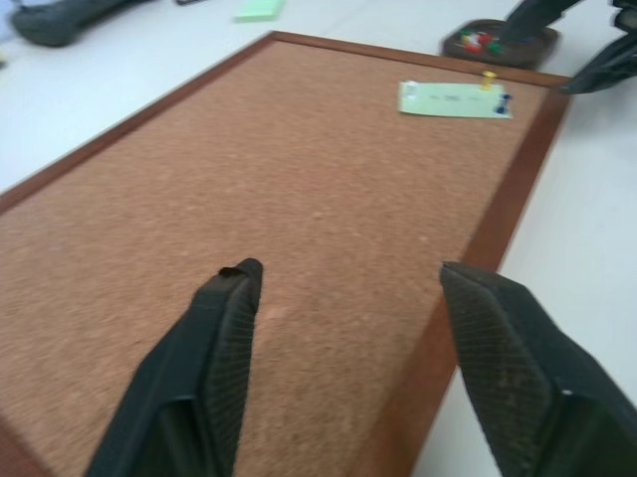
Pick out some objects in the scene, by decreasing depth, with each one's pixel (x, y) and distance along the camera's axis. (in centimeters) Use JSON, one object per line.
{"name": "yellow push pin", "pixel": [488, 77], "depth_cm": 30.9}
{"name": "green sticky note pad", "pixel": [415, 97], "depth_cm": 29.7}
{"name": "blue push pin", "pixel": [503, 107], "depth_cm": 27.7}
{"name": "cork board", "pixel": [295, 154], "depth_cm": 26.0}

